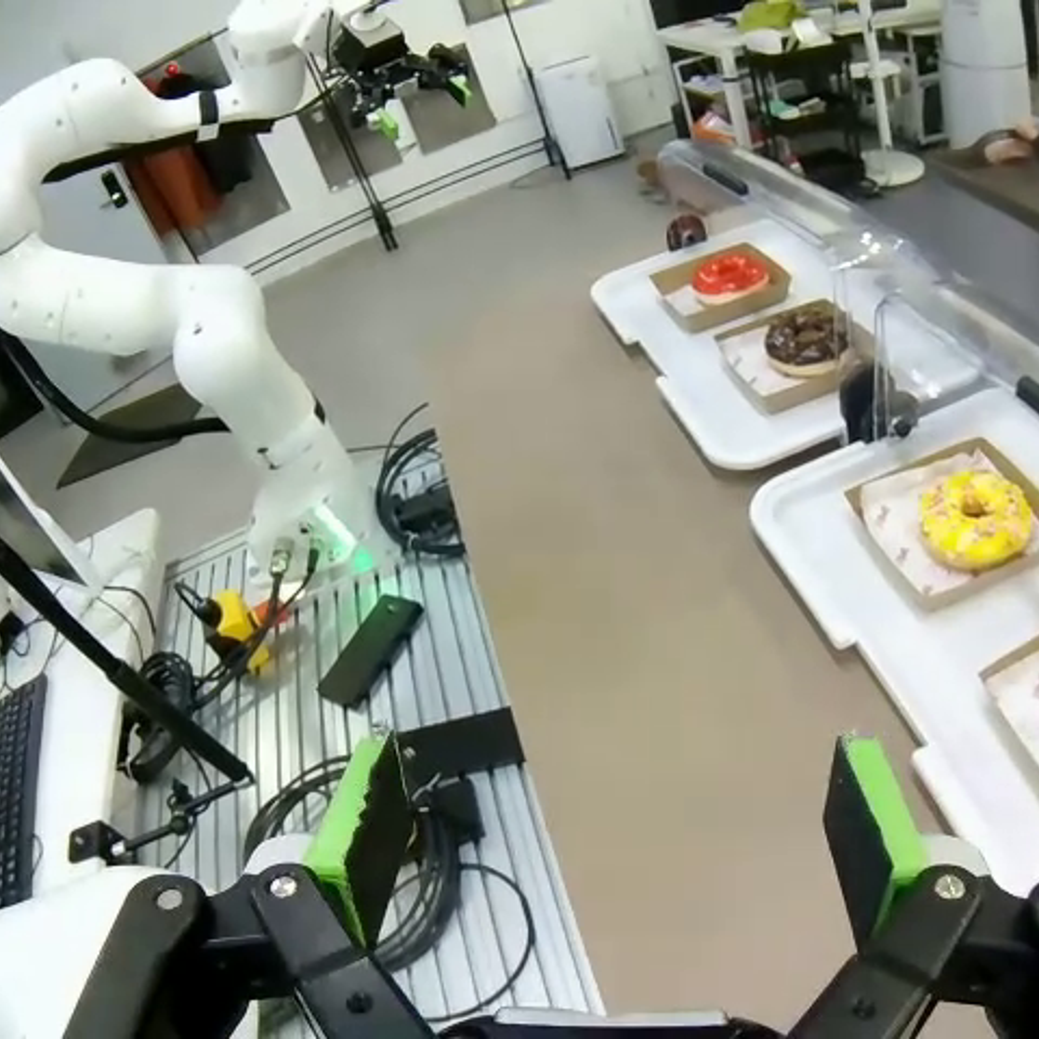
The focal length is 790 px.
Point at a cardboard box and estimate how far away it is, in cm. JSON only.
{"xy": [674, 282], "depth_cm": 96.7}
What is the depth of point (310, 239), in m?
3.95
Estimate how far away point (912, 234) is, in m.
2.66
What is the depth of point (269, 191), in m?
3.70
